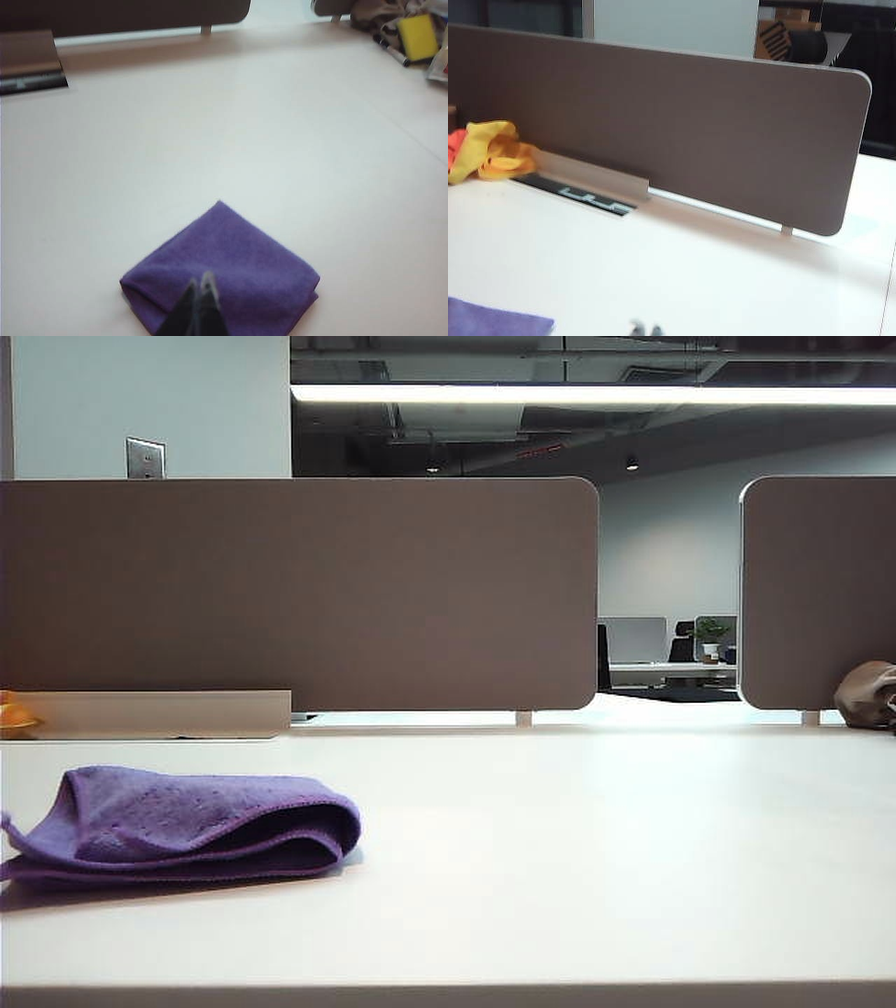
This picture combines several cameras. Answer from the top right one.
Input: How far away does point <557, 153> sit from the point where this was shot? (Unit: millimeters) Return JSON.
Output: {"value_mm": 1114}
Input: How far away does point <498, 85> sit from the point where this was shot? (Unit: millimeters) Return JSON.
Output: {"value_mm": 1154}
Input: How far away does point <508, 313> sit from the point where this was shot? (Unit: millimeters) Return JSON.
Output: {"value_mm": 570}
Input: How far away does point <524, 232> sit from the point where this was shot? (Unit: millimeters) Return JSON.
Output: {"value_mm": 812}
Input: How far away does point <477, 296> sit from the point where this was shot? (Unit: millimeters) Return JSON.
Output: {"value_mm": 630}
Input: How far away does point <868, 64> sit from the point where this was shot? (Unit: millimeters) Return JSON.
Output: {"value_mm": 2397}
